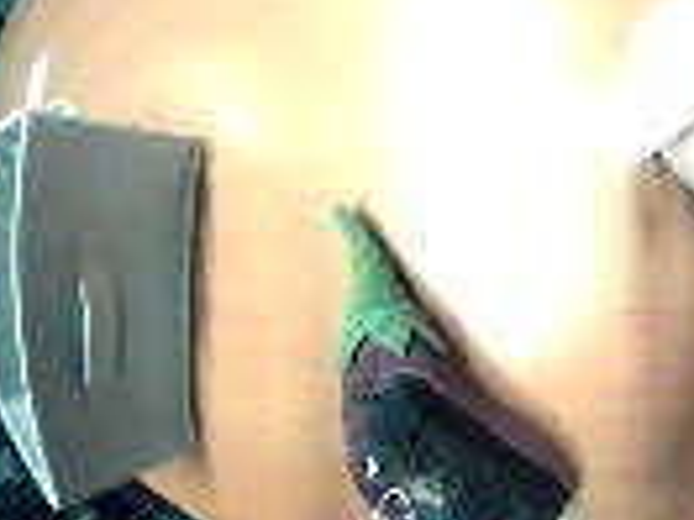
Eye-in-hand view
proximity winner pixel 517,317 vs pixel 118,97: pixel 517,317
pixel 428,139 vs pixel 360,407 nearer: pixel 360,407
sensor-to-pixel 481,165 distance: 21.2 cm
Euclidean distance pixel 360,407 to pixel 428,139: 15.7 cm
pixel 470,286 depth: 22.2 cm
pixel 507,7 depth (from camera): 19.1 cm
